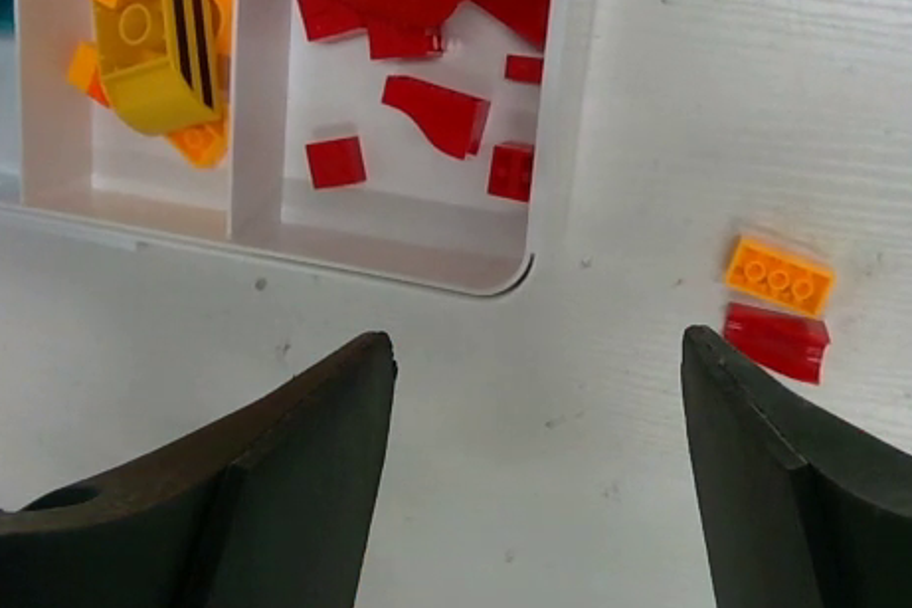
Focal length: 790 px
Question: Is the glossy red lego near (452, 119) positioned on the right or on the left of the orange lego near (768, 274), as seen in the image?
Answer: left

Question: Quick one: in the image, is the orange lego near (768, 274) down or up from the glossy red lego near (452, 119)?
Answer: down

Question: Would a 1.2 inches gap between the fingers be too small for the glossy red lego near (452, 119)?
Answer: no

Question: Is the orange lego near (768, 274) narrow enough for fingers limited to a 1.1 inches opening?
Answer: yes

